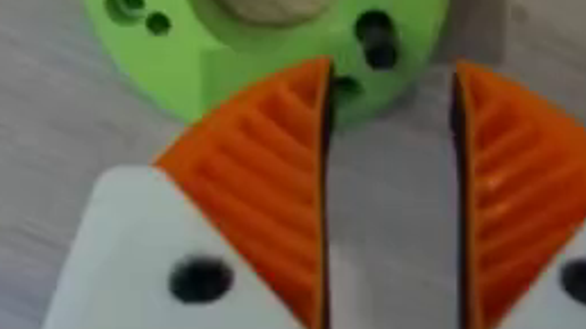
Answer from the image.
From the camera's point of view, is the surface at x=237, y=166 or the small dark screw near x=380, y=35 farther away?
The small dark screw near x=380, y=35.

